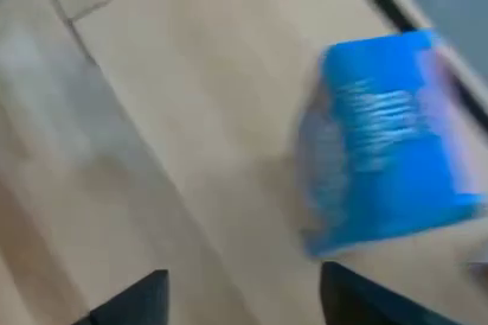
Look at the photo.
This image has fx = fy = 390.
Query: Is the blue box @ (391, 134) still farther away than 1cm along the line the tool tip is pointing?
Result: Yes
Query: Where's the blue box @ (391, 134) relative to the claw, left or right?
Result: Looks like right.
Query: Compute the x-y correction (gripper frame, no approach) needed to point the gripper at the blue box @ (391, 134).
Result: You'd move 4.6cm right and 3.7cm up.
